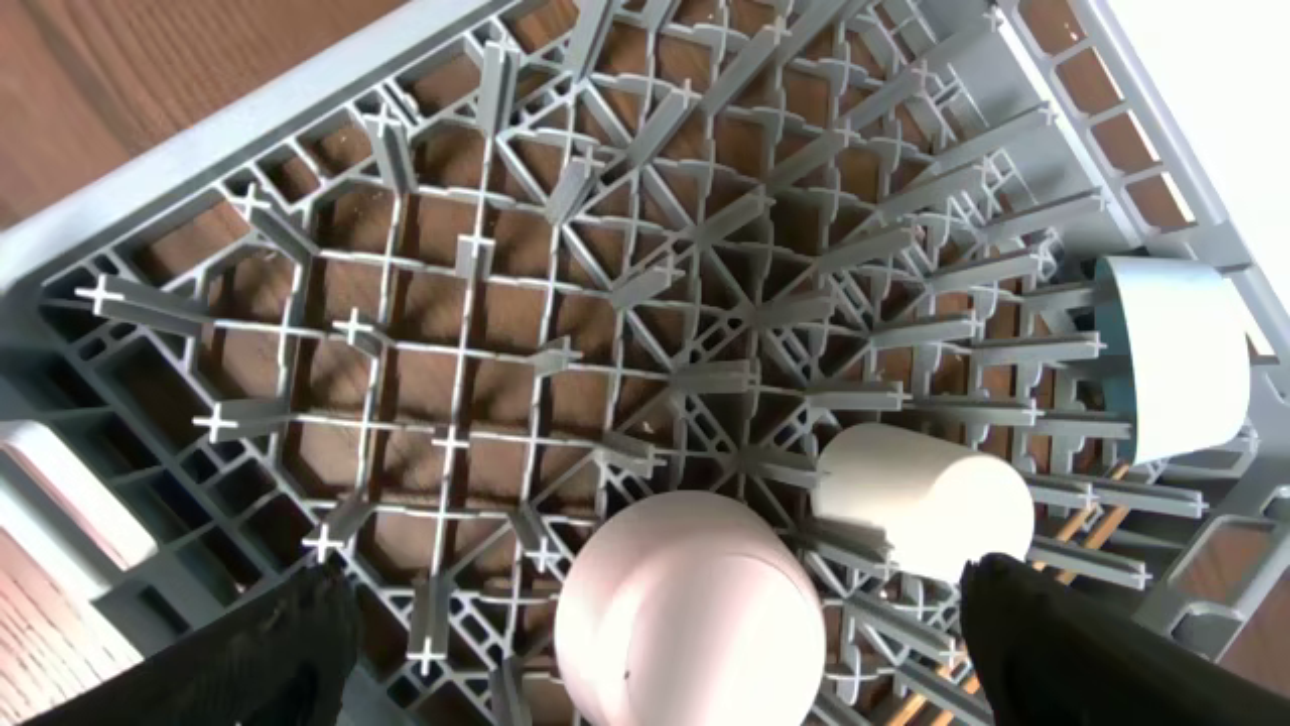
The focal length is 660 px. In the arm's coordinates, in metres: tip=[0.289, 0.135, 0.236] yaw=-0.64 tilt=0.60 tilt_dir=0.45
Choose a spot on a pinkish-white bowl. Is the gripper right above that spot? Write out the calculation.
Pinkish-white bowl: pixel (686, 608)
Where the gripper would land: (499, 462)
Error right in the picture ~ 0.065 m
Error up in the picture ~ -0.050 m
Picture right, in the arm's axes = (cos(yaw), sin(yaw)) = (cos(-0.64), sin(-0.64)) = (0.802, -0.597)
Picture up, in the arm's axes = (-sin(yaw), cos(yaw)) = (0.597, 0.802)
Move = error right * picture right + error up * picture up = 0.065 * (0.802, -0.597) + (-0.050) * (0.597, 0.802) = (0.022, -0.079) m
Target = tip + move = (0.289, 0.135) + (0.022, -0.079) = (0.311, 0.056) m
Length of the move = sqrt(0.022**2 + (-0.079)**2) = 0.082 m
Lined up (within 0.02 m)? 0.082 >= 0.02, so no
